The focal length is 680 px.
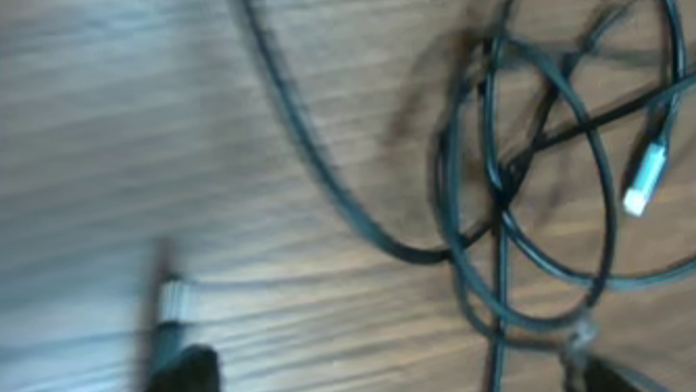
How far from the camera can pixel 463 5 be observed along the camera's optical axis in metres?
0.22

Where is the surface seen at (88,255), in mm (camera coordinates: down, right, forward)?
(16, -73, 201)

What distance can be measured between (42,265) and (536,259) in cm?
17.4

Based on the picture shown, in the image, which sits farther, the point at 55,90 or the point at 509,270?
the point at 509,270

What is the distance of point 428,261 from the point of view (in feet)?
0.82

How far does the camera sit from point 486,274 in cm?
26.3

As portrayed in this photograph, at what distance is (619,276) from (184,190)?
0.20 m

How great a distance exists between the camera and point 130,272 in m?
0.21

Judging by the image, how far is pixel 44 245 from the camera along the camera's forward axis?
0.20m

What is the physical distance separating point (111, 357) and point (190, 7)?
0.351 ft

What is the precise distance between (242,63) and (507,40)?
9.5 cm

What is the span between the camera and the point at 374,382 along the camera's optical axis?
0.26m

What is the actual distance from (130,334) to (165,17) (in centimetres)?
9.5

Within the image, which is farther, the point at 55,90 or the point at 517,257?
the point at 517,257

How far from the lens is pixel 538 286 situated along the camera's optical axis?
276mm

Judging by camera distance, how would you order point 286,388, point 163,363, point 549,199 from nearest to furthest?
point 163,363 → point 286,388 → point 549,199

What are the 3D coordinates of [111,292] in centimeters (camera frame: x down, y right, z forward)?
(2.8, -6.9, 20.7)

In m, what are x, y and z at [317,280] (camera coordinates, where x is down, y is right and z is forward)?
(0.028, -0.010, 0.233)

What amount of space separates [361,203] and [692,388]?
8.95 inches

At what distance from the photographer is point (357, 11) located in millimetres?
210

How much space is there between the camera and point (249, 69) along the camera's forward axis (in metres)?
0.20

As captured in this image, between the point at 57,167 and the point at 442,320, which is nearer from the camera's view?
the point at 57,167

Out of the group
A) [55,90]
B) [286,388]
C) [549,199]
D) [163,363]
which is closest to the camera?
[55,90]
